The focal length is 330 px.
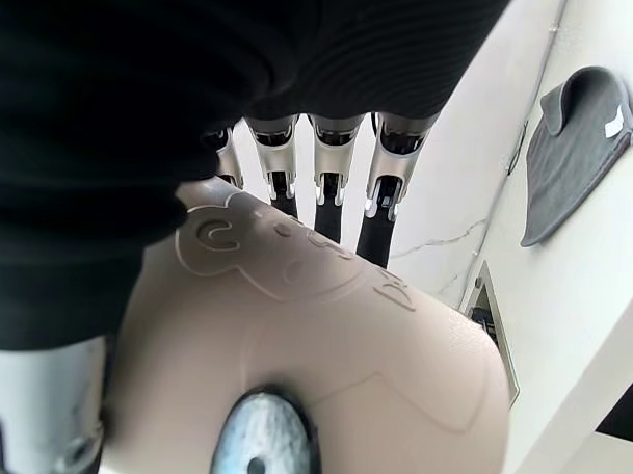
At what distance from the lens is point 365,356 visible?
77 millimetres

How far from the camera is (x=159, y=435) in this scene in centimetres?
6.3

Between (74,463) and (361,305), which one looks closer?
(74,463)

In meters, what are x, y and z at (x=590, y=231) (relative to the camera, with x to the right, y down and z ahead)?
(0.292, -0.006, 0.362)

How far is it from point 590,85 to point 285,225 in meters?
0.504

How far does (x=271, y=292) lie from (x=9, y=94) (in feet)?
0.193

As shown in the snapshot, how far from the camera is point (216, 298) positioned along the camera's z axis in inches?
2.99

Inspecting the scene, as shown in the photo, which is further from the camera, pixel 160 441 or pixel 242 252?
pixel 242 252

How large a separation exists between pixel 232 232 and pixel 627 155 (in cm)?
41.0

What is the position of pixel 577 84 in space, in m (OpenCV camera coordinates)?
(0.338, -0.197, 0.445)

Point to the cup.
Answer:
(316, 331)

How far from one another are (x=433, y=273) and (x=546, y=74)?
1.608 feet

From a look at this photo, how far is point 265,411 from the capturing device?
6.3 centimetres

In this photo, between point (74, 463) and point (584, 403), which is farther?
point (584, 403)

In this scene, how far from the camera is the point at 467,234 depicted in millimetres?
830

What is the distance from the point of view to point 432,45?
2.63 inches

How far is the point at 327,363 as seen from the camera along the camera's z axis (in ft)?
0.244

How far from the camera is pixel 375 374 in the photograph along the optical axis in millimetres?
76
